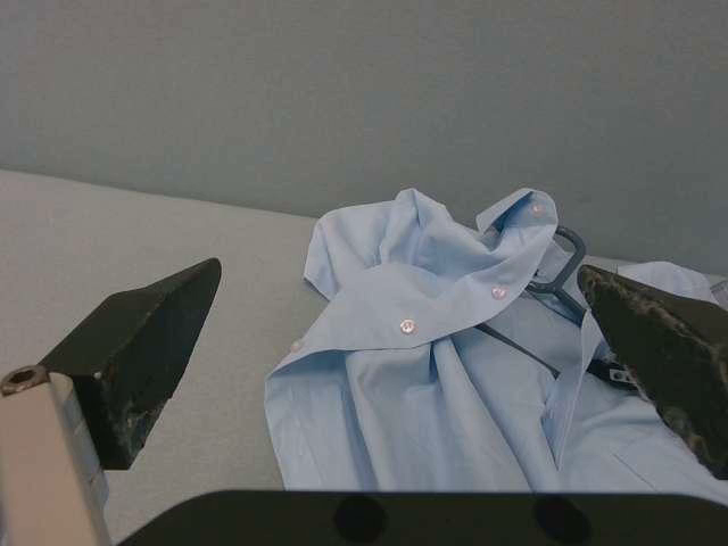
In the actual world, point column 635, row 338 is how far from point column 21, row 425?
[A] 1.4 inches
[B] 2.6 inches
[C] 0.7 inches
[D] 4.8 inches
D
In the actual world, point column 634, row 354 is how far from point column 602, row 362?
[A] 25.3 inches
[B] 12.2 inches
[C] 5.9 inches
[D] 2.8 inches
B
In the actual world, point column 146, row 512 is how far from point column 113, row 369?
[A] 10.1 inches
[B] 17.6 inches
A
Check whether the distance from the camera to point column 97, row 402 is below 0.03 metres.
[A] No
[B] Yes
A
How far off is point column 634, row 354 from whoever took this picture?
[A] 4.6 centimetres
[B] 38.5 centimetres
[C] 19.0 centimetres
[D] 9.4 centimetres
D
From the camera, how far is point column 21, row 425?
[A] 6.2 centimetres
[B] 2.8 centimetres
A
